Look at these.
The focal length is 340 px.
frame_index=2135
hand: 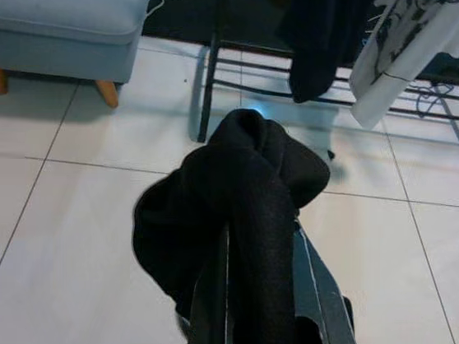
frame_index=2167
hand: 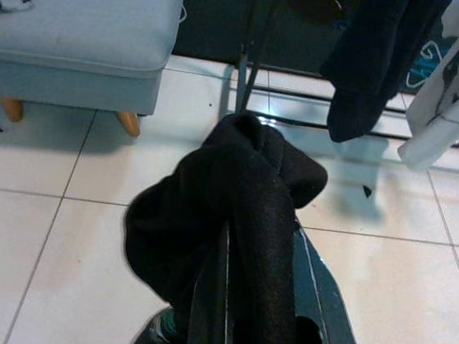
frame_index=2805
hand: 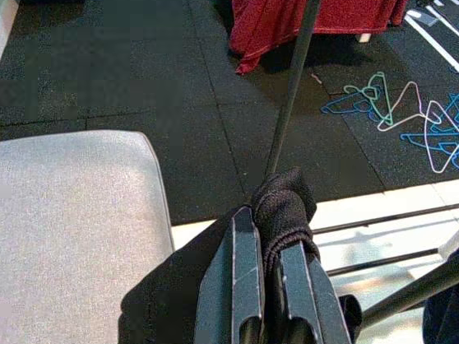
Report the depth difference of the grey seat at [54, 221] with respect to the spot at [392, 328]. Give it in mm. -287 mm
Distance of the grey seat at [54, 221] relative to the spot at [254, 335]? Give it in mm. 517 mm
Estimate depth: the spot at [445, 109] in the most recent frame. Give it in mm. 1315 mm
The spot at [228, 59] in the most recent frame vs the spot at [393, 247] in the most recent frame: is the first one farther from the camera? yes
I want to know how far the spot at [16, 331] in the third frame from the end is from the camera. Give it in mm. 692 mm
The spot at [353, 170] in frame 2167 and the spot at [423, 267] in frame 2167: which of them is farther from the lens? the spot at [353, 170] in frame 2167
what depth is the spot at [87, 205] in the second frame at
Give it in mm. 854 mm
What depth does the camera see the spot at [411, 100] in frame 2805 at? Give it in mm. 1333 mm
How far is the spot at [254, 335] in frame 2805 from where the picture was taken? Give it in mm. 63 mm
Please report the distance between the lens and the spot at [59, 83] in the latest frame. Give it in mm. 1212 mm
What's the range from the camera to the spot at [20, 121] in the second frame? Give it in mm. 957 mm
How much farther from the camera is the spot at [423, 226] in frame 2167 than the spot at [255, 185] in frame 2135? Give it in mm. 930 mm
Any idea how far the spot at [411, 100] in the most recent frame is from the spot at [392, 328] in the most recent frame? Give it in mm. 927 mm
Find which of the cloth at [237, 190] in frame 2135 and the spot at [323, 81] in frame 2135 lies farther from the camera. the spot at [323, 81] in frame 2135
